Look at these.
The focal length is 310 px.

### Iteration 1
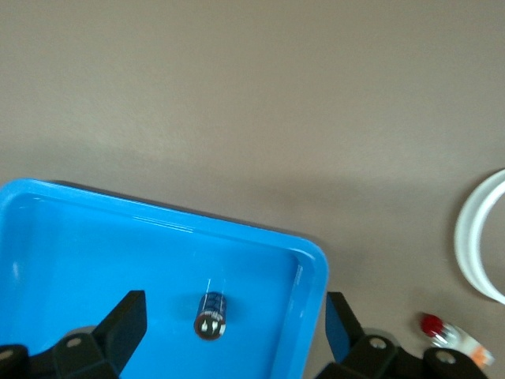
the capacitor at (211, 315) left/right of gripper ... left
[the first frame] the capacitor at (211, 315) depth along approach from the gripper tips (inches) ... 4.6

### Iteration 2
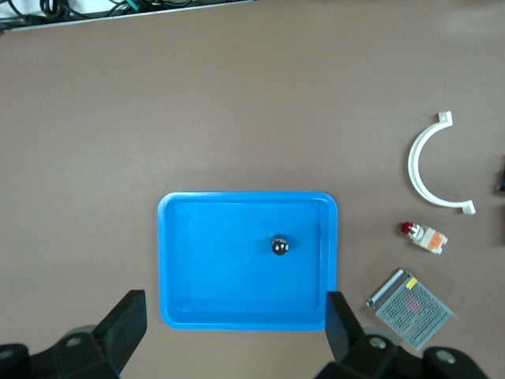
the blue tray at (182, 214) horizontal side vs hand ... left
